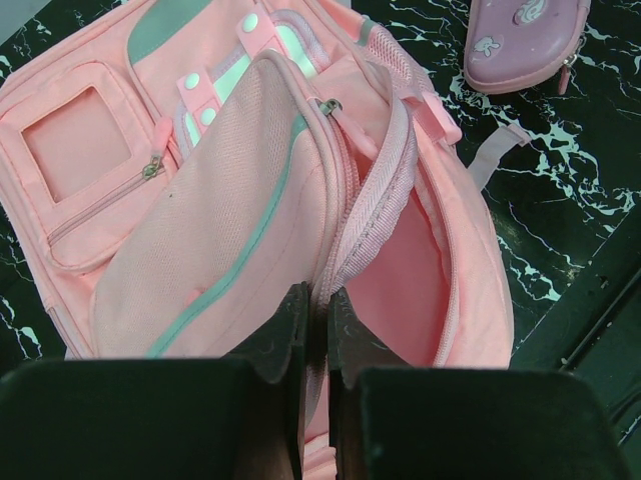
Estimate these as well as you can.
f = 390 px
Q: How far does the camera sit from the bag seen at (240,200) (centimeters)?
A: Around 20.7 cm.
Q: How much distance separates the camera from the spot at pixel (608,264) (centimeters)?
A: Around 35.7 cm.
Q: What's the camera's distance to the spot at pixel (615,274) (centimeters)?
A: Around 35.5 cm.
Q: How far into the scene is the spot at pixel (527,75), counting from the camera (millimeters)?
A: Around 335 mm.
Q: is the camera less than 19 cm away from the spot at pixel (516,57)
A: No.
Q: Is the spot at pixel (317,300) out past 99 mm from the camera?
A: Yes.
